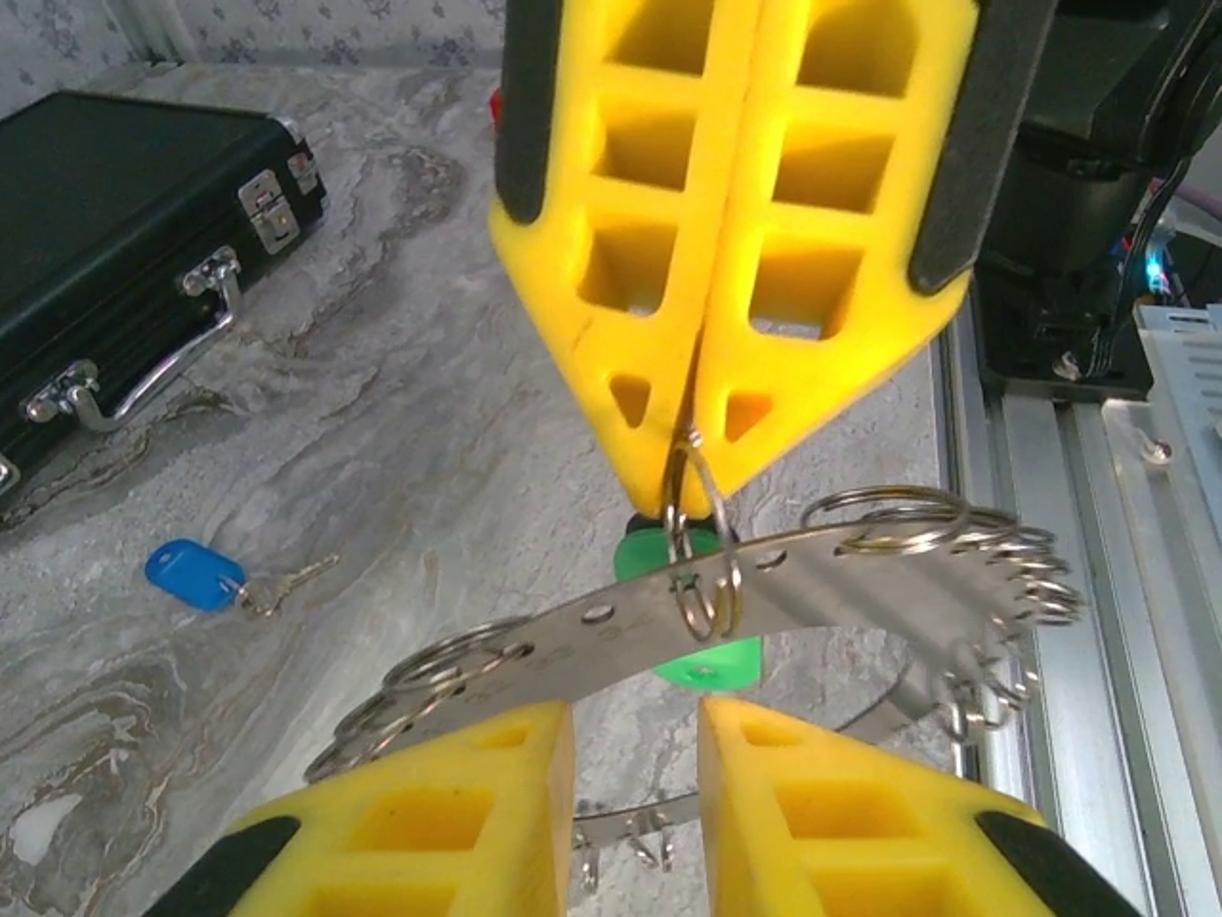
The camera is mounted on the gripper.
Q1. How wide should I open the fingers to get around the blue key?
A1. My estimate is 0.022 m.

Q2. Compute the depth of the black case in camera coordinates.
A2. 0.367 m or so.

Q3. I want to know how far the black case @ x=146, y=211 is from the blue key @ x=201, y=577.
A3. Approximately 0.196 m.

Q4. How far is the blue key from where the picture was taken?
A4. Maybe 0.298 m.

